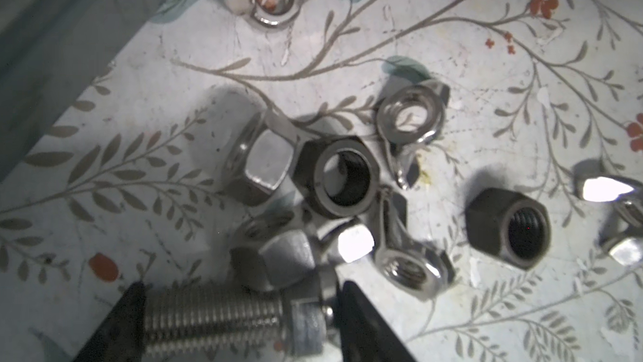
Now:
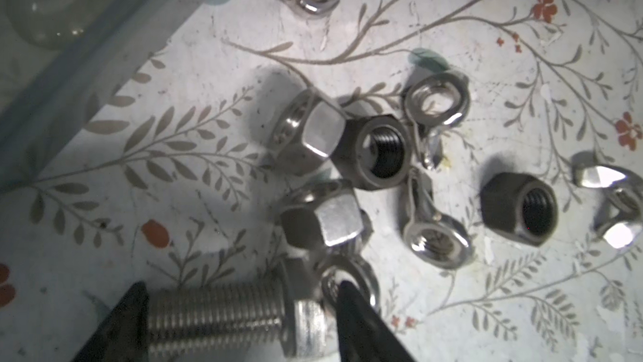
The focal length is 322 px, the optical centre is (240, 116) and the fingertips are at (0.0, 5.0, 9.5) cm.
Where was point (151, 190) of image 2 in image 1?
[98, 222]
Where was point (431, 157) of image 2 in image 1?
[405, 177]
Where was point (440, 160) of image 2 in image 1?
[417, 178]
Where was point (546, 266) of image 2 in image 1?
[542, 286]
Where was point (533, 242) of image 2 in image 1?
[521, 266]
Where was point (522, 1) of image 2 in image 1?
out of view
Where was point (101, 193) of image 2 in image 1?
[45, 227]
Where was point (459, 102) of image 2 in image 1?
[432, 118]
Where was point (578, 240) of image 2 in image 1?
[580, 258]
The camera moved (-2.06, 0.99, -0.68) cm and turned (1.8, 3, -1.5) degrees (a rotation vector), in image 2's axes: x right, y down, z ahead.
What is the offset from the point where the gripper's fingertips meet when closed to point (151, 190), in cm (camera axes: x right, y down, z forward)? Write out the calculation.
Match in image 1: (98, 222)
Lens distortion: small
With the camera's turn undone = (98, 222) rotated by (-1.8, -3, 1.5) degrees = (73, 232)
Shift in x = 73 - 151 = -78 px
Pixels from centre = 73 - 240 = -167 px
Depth = (focal length * move right - pixels from centre * move ahead) / shift = (322 * (-2.06) - (-167) * (-0.68)) / (-78) = (-663.32 - 113.56) / (-78) = -776.88 / (-78) = 10.0 cm
Right of the camera ~ -2.8 cm
Down from the camera ~ 2.1 cm
Offset = (right, down, depth) - fingertips = (-2.8, 2.1, 10.0) - (0.0, 5.0, 9.5) = (-2.8, -2.9, 0.5) cm
Between the fingers? no
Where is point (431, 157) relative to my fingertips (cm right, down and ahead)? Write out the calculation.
Match in image 1: (405, 177)
Lens distortion: small
With the camera's turn undone = (405, 177) rotated by (-1.8, -3, 1.5) degrees = (384, 190)
Shift in x = 384 - 431 = -47 px
Pixels from centre = 384 - 240 = 144 px
Depth = (focal length * move right - pixels from centre * move ahead) / shift = (322 * (-2.06) - 144 * (-0.68)) / (-47) = (-663.32 - (-97.92)) / (-47) = -565.4 / (-47) = 12.0 cm
Right of the camera = (x - centre x) * depth / focal length = (431 - 240) * 12.0 / 322 = 7.1 cm
Down from the camera = (y - centre y) * depth / focal length = (157 - 116) * 12.0 / 322 = 1.5 cm
Offset = (right, down, depth) - fingertips = (7.1, 1.5, 12.0) - (0.0, 5.0, 9.5) = (7.1, -3.5, 2.5) cm
Between the fingers? no
